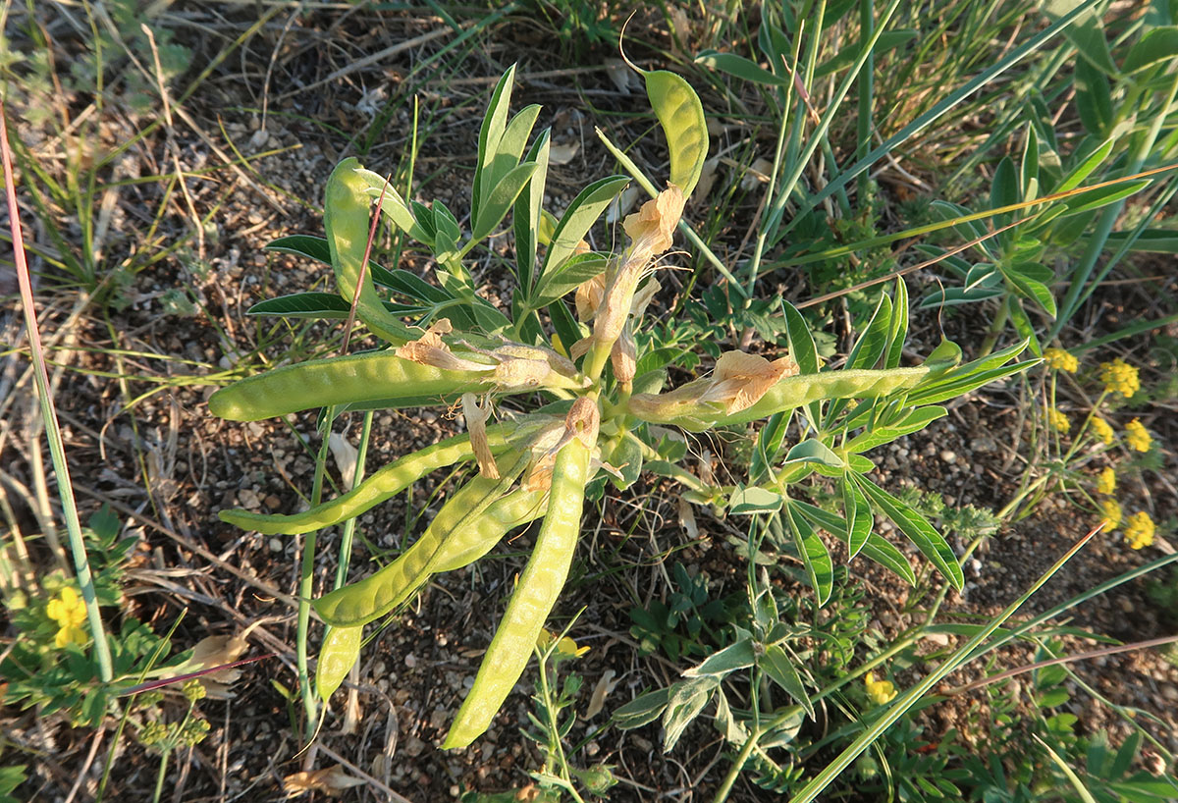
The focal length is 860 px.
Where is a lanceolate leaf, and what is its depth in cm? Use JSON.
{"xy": [915, 531], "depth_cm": 17.6}
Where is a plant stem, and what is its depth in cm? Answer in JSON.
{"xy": [310, 584], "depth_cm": 19.5}
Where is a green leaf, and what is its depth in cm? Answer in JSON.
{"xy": [319, 306], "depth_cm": 18.1}
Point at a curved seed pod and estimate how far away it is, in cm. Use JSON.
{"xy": [534, 582], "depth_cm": 13.1}
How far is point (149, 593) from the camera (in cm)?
22.1
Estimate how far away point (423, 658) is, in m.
0.22
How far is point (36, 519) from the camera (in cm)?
21.9
